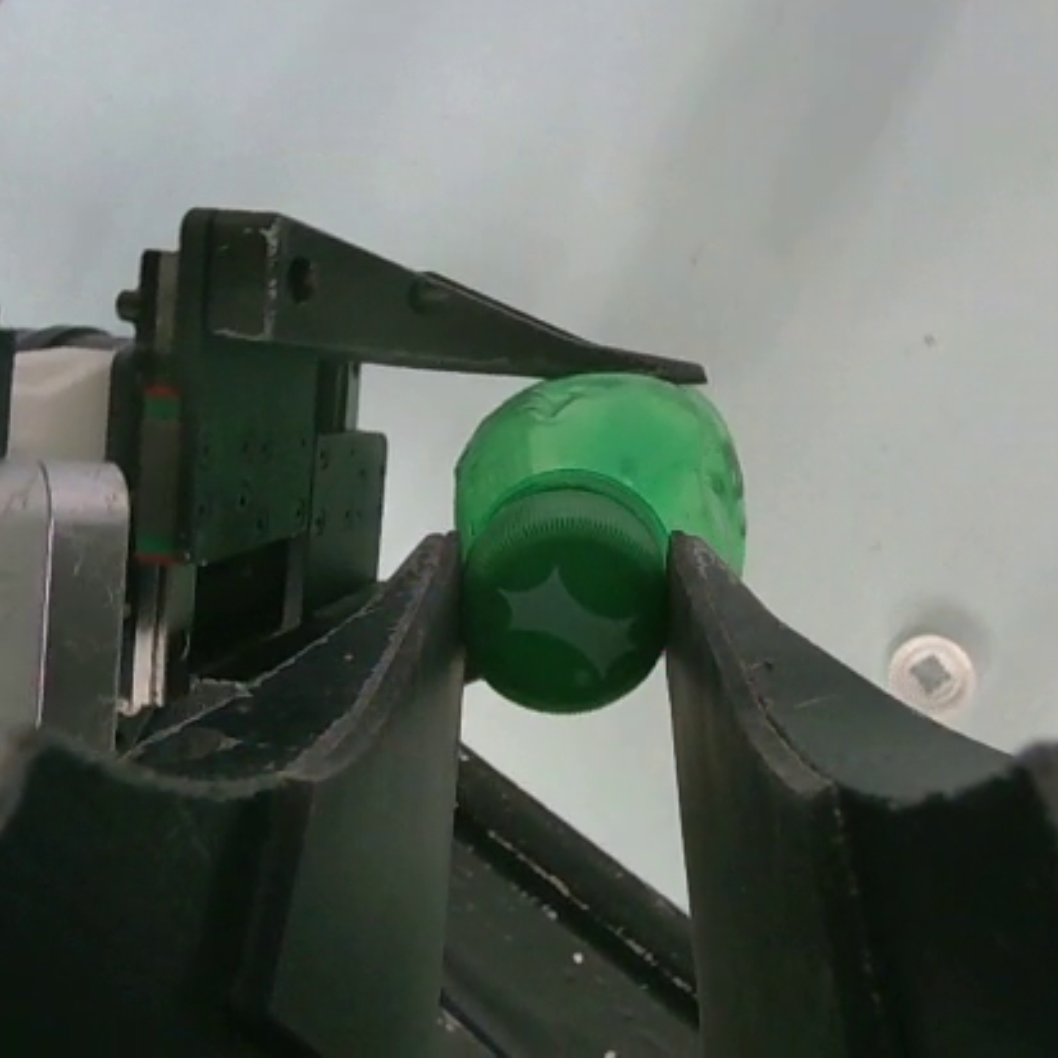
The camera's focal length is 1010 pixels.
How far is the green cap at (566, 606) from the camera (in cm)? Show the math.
Physical size ≈ 3.1 cm
Edge pixels: (566, 488), (566, 710)
Size in the image = 710 - 488 = 222 px
Distance = focal length · physical size / size in the image = 1010 · 3.1 / 222 = 14.1 cm
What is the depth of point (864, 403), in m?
0.403
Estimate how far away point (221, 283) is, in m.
0.166
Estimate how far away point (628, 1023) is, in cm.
39.4
